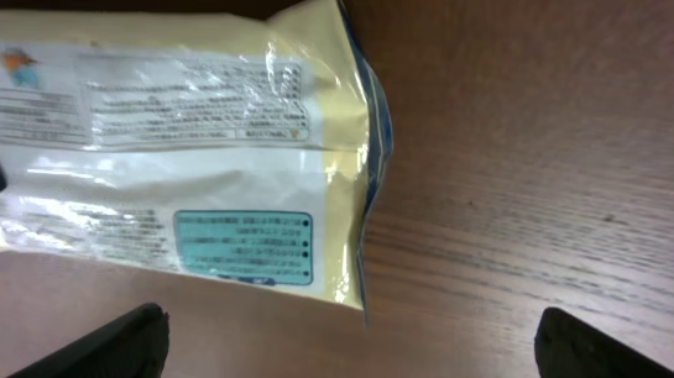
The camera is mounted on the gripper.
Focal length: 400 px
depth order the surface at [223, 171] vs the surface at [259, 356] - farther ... surface at [259, 356]
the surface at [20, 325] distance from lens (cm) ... 29
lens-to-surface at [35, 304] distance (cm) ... 28
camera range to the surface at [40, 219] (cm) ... 19
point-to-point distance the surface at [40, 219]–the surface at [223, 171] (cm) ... 10
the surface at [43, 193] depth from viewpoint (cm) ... 18
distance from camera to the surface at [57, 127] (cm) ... 17
